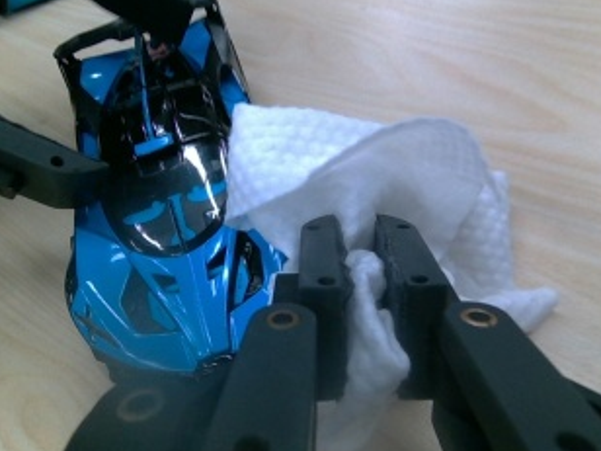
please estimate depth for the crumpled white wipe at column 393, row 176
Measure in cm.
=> Approximately 9.0cm.
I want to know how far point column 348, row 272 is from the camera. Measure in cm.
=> Approximately 8.1cm.
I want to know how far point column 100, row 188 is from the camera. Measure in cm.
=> Approximately 12.4cm.
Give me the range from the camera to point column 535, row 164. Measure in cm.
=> Approximately 13.3cm.
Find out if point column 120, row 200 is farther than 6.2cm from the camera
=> Yes.
